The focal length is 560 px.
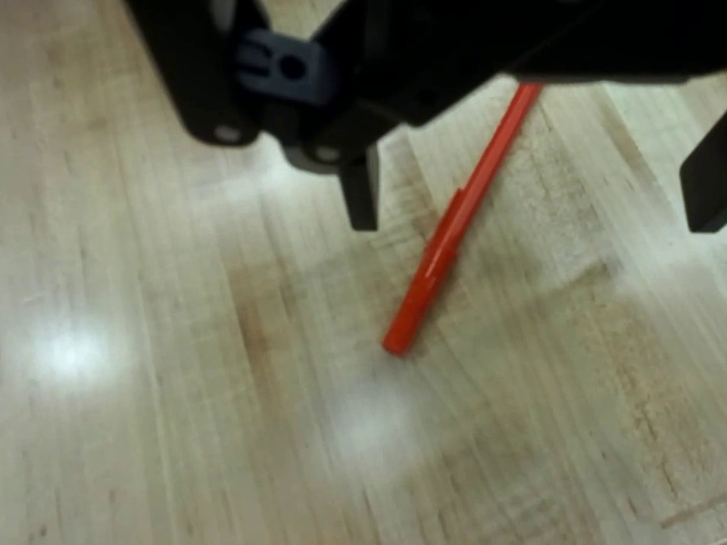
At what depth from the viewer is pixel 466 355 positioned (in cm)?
16.7

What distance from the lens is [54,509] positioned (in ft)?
0.567

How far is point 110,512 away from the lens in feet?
0.558

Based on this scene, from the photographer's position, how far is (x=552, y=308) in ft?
0.550

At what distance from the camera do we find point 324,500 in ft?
0.529

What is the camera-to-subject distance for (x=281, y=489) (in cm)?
16.4

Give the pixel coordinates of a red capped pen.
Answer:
(479,179)

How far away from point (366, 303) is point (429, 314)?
2.1cm

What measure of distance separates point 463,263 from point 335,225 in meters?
0.045

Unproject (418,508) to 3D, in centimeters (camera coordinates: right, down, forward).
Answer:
(1.6, 6.7, 15.6)

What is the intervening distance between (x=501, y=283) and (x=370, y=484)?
0.072m

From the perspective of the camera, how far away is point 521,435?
158mm

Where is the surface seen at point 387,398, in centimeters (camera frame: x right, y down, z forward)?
(0.7, 3.8, 16.7)

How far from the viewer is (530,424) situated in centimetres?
15.8

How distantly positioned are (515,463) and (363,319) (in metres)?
0.062
